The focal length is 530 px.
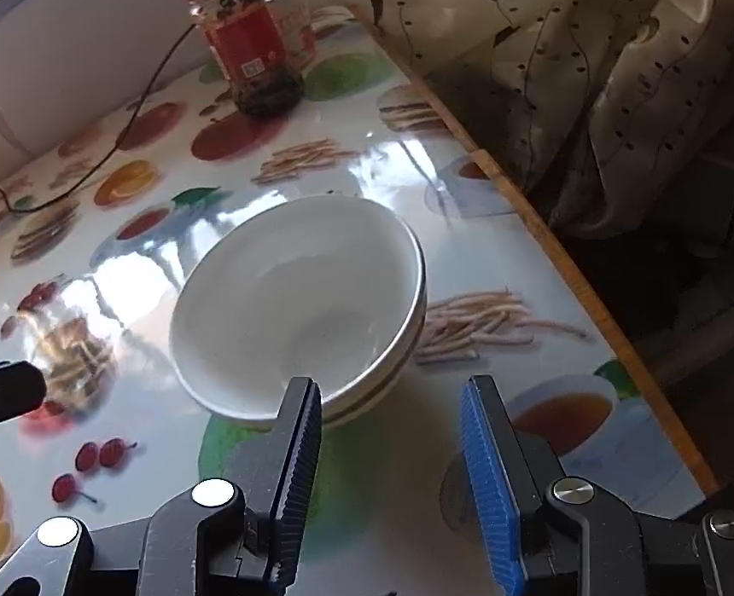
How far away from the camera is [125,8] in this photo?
51.7 cm

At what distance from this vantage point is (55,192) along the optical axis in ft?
1.664

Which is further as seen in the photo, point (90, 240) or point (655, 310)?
point (655, 310)

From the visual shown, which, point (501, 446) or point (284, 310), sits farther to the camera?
point (284, 310)

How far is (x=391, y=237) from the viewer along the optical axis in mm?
215

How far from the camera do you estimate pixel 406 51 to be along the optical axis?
511 millimetres

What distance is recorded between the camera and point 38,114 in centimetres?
57.5

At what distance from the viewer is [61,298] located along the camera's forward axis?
0.369 meters

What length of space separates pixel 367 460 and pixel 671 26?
417 mm

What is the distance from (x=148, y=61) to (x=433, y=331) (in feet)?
1.794

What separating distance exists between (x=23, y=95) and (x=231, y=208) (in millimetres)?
452

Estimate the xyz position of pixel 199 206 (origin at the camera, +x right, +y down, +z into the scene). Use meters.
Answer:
(-0.128, -0.068, 0.382)

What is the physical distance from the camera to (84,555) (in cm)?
6.5

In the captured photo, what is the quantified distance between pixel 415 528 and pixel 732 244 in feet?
1.745

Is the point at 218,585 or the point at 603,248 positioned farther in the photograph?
the point at 603,248

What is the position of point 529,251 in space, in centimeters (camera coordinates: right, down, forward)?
(8.2, -2.3, 25.6)

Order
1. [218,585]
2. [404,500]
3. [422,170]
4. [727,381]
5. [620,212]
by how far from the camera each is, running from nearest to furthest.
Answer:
[218,585] < [404,500] < [422,170] < [620,212] < [727,381]

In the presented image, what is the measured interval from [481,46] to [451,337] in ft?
1.189

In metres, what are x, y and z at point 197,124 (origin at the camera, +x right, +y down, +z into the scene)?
(-0.168, -0.168, 0.478)

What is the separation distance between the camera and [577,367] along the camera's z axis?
0.690 ft

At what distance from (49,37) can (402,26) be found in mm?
442

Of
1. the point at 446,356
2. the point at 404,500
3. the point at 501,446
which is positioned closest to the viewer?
the point at 501,446

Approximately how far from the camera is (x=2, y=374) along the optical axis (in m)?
0.152
